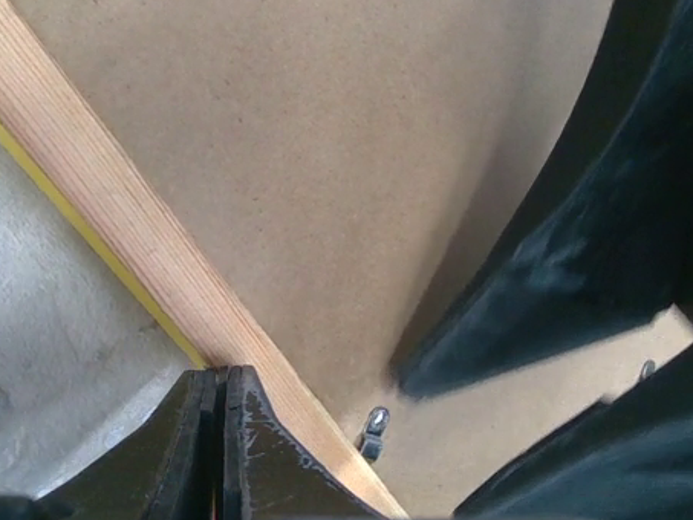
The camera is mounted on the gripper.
the spot at (663, 256) z-depth (centimetres):
17.6
camera depth of the spot at (487, 455) (centimetres):
22.8
the spot at (297, 182) distance from lens (centimetres):
16.1
